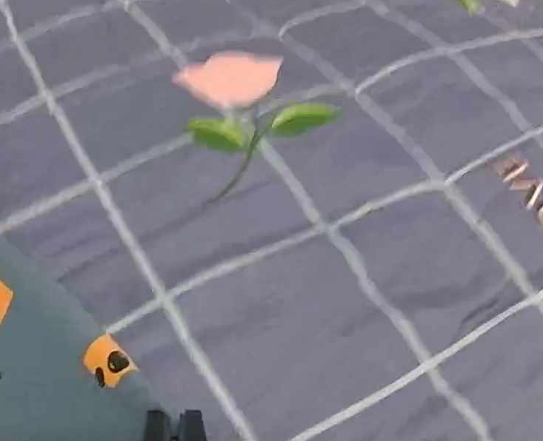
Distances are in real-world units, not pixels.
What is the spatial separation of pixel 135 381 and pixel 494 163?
0.192 meters

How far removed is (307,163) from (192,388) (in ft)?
0.361

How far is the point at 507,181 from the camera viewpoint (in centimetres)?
24.6

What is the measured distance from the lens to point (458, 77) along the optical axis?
0.289 m

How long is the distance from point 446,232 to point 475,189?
0.032 metres

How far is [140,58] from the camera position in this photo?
0.279m

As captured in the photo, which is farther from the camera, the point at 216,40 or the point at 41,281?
the point at 216,40

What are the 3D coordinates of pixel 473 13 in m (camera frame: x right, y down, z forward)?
(0.141, -0.142, 0.337)

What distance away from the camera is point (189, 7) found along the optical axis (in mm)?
314

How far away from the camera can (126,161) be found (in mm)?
233

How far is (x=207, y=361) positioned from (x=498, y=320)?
115 millimetres

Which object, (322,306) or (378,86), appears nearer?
(322,306)

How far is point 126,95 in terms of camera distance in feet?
0.853

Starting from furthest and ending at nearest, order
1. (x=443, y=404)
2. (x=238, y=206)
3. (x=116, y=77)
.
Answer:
(x=116, y=77) > (x=238, y=206) > (x=443, y=404)

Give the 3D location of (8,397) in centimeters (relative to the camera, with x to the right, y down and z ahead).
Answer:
(-8.8, 5.9, 16.2)

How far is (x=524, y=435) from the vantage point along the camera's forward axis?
173 millimetres

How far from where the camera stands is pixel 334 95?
0.268 meters

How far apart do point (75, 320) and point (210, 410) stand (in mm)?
56

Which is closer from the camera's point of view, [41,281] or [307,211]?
[41,281]

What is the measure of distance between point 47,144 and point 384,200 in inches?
6.02

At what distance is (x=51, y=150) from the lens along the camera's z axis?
0.236 m

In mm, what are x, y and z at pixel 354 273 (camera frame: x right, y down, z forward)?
(32, 20, 208)

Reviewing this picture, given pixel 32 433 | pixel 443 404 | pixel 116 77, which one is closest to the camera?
pixel 32 433
